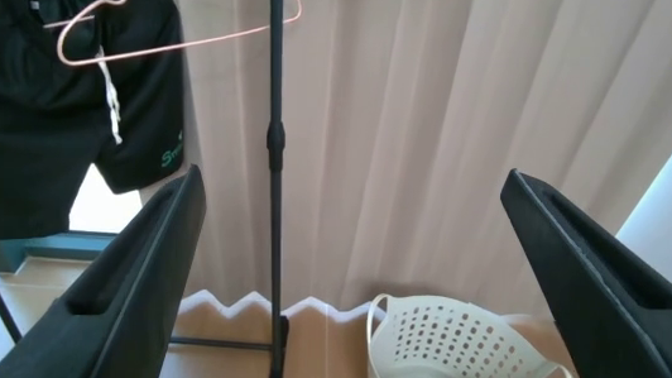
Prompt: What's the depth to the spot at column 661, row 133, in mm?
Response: Approximately 1035 mm.

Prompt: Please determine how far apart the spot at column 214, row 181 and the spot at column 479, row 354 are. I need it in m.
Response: Approximately 0.874 m.

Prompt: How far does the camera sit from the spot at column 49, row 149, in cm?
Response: Approximately 68.4 cm.

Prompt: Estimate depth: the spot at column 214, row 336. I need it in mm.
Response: Approximately 1302 mm.

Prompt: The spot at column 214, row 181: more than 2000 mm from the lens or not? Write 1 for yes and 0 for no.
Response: 0

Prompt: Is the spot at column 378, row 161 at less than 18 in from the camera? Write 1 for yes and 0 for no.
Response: 0

